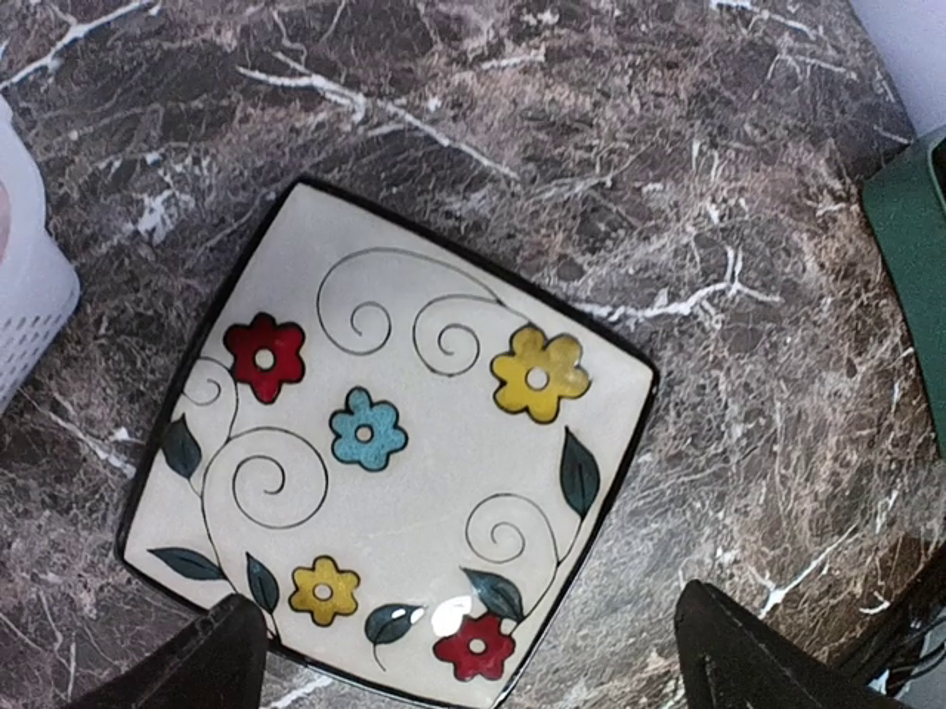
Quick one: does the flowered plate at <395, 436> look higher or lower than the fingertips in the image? higher
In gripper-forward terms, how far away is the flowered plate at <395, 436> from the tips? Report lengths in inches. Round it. 5
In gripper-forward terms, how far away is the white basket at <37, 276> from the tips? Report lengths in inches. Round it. 3
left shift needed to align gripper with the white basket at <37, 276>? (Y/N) Y
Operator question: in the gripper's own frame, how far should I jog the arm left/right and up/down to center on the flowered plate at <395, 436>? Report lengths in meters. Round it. 0.03 left and 0.04 down
